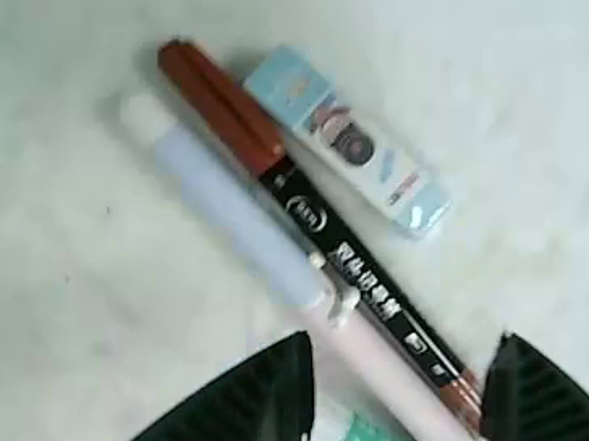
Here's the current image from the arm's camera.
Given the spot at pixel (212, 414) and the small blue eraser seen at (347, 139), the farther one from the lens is the small blue eraser seen at (347, 139).
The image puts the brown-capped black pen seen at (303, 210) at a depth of 196 mm.
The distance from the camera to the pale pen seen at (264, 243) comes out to 198 mm.
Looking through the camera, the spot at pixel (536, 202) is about 207 mm away.
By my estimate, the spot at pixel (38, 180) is 196 mm from the camera.
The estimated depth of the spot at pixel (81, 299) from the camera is 195 mm.
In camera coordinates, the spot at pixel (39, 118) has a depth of 196 mm.
